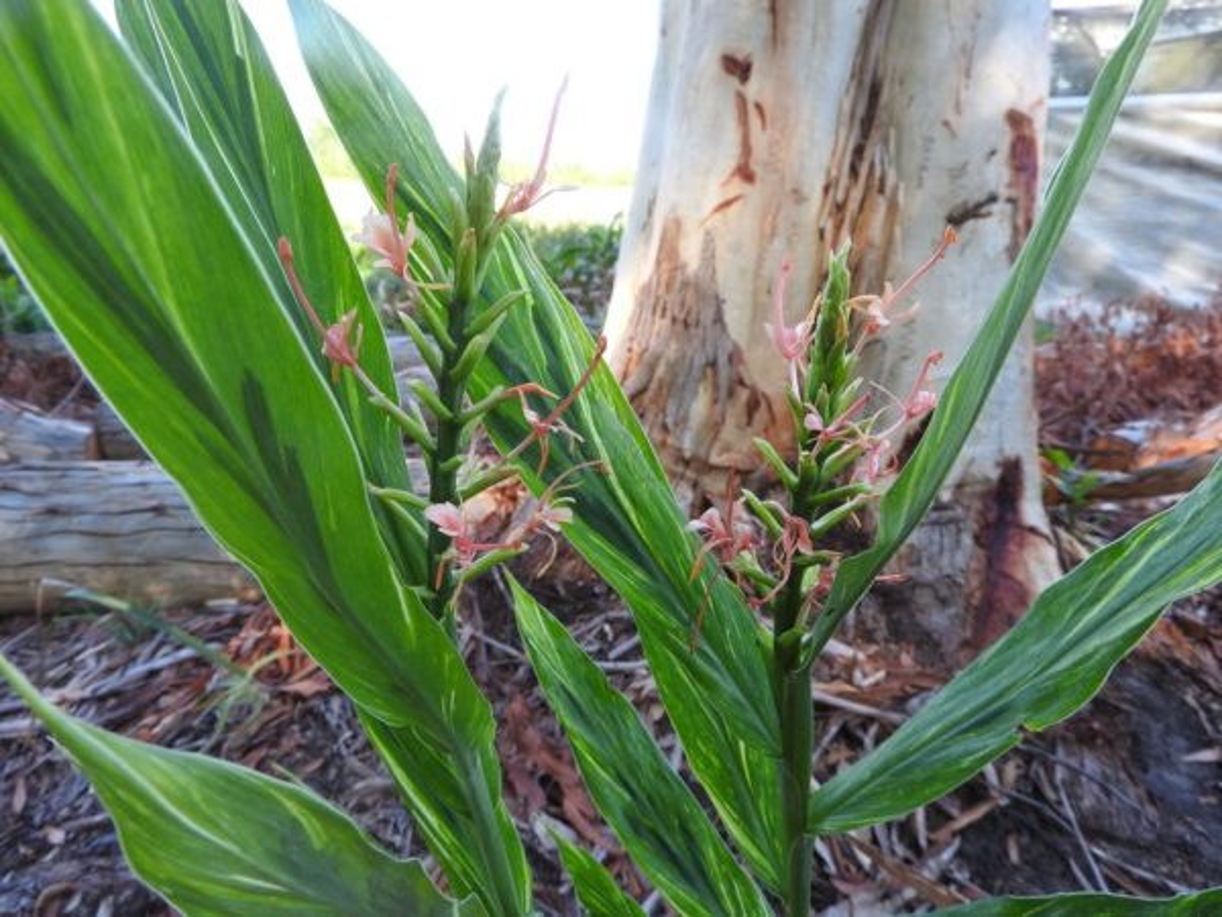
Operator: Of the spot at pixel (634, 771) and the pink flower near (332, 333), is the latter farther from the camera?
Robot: No.
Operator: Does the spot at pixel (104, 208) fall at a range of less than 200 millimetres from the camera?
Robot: No.
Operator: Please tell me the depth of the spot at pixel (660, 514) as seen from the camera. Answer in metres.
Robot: 0.679 metres.
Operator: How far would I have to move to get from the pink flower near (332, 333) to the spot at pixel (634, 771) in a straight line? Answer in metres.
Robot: 0.326 metres or so.
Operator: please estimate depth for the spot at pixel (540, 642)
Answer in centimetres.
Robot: Roughly 77.0 centimetres from the viewpoint.
